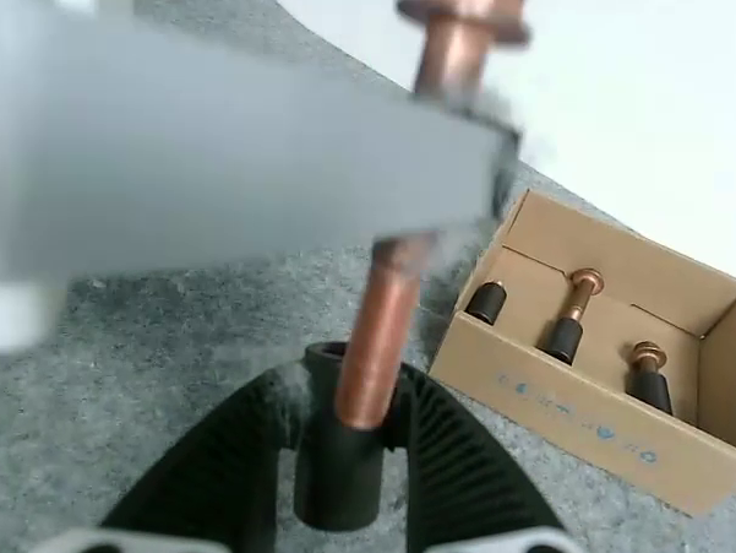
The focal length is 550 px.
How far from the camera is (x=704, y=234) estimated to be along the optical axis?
0.442m

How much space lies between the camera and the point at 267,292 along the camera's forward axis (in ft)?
1.076

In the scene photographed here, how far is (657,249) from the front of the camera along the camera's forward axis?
1.186 ft

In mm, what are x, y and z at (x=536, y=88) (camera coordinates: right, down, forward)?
(151, -168, 492)

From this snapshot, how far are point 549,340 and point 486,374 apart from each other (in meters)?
0.064

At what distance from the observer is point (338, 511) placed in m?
0.119

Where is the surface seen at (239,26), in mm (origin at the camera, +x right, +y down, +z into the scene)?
(-139, -271, 599)

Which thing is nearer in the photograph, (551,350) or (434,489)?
(434,489)

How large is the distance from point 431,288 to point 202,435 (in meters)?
0.275

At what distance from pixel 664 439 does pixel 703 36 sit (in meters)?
0.300

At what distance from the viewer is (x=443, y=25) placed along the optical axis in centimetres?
9.5

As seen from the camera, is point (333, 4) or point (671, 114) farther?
point (333, 4)

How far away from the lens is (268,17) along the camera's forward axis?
637 millimetres

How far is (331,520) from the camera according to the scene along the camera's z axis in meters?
0.119

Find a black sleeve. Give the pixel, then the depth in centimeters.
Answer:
(337, 465), 11.6 centimeters

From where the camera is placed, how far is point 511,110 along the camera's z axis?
1.701 feet

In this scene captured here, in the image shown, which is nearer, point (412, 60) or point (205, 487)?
point (205, 487)

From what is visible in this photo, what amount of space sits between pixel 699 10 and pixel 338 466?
42.9 centimetres
